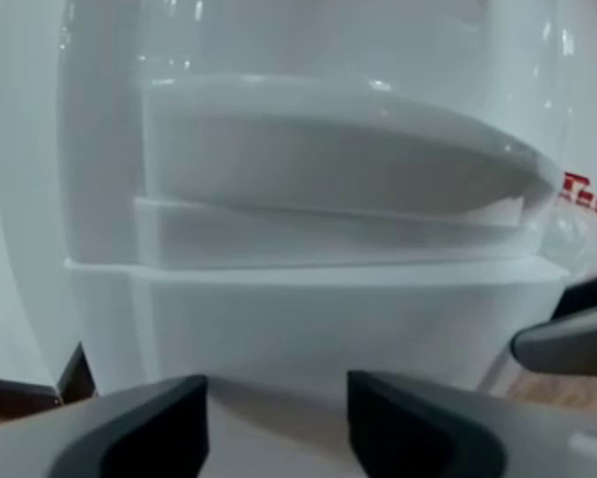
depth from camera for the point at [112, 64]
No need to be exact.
It's roughly 58 millimeters from the lens.
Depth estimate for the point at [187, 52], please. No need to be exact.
I'd estimate 70 millimeters.
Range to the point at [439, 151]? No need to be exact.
It's about 78 millimeters away.
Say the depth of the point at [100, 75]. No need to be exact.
The camera is 57 millimeters from the point at [100, 75].
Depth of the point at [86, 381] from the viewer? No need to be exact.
The depth is 330 millimeters.
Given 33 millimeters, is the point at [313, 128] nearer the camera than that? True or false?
False.
